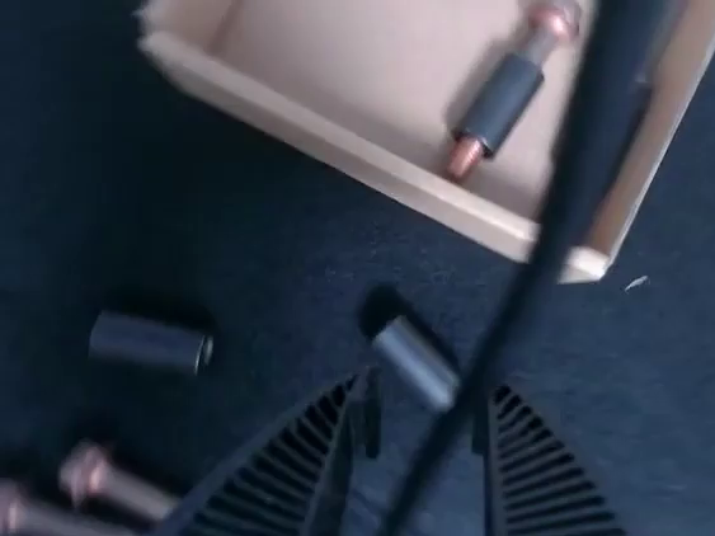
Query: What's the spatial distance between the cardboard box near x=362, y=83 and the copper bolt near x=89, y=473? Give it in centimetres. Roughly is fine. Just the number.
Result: 18
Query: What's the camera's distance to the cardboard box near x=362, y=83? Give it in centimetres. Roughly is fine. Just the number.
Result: 23
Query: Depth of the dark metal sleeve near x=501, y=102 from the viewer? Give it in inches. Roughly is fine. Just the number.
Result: 8
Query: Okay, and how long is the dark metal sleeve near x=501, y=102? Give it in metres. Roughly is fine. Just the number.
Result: 0.04
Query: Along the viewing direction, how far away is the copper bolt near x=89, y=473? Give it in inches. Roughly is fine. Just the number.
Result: 8
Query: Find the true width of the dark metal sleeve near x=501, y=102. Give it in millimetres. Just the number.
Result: 18
